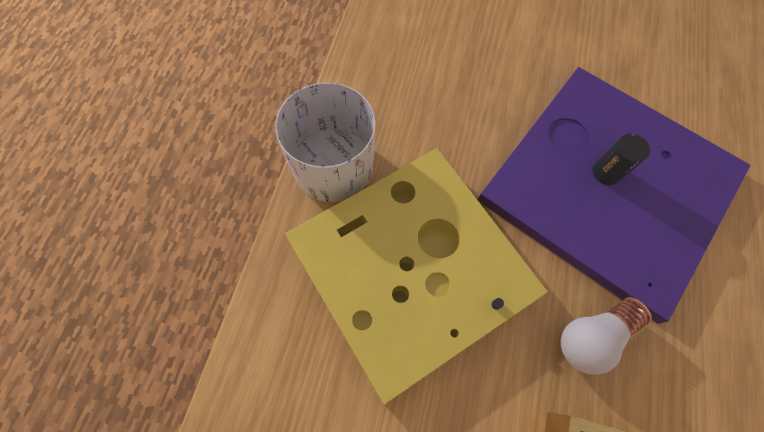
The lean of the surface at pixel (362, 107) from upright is 1 deg.
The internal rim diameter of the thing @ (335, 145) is 8.2 cm.
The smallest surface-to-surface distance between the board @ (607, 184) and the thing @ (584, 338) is 0.7 cm.
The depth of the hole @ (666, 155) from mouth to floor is 0.4 cm.
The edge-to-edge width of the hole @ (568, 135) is 4.1 cm.
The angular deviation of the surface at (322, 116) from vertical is 2 deg.
